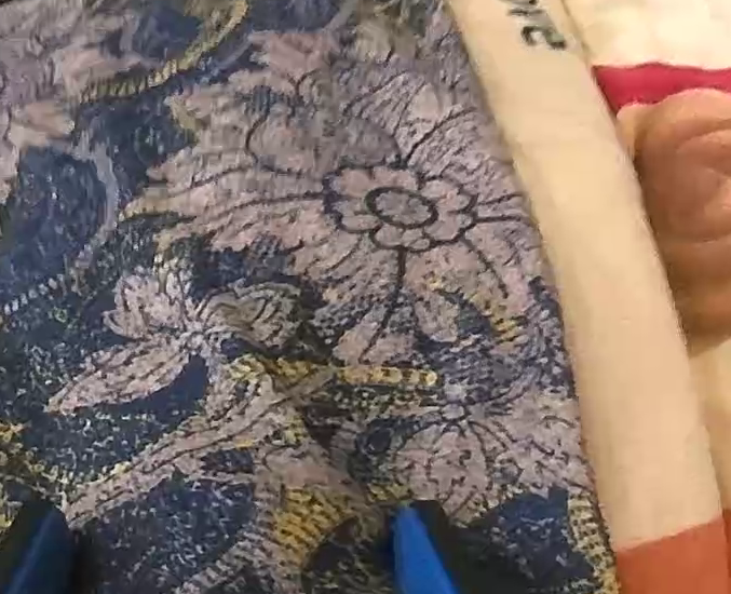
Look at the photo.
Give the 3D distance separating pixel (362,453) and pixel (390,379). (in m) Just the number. 0.016
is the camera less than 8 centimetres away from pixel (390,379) Nope.
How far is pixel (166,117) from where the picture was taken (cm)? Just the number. 17.5
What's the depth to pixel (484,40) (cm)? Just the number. 21.8
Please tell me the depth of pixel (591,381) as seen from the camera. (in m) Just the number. 0.136
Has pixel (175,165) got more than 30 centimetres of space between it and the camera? Nope.
